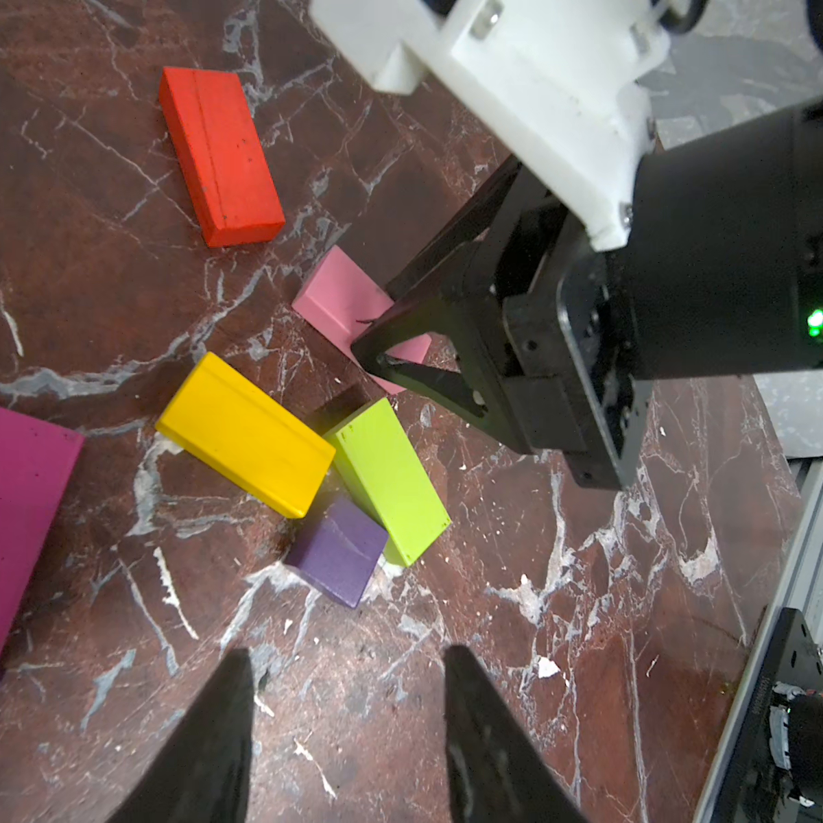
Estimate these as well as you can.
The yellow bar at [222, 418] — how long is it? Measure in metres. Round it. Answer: 0.06
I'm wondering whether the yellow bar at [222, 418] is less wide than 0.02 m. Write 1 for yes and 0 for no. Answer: 0
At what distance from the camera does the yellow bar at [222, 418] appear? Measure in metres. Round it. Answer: 0.16
